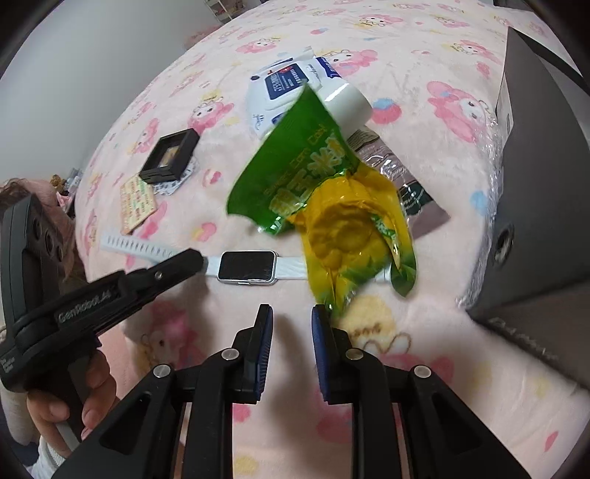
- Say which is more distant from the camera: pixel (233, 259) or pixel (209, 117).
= pixel (209, 117)
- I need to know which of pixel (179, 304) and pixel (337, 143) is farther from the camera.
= pixel (179, 304)
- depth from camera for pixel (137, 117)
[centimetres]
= 38.3
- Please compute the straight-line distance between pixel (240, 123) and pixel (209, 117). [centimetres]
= 6.5
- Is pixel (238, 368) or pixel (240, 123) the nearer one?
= pixel (238, 368)
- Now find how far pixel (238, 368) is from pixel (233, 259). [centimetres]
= 9.8
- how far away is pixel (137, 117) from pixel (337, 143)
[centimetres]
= 55.0
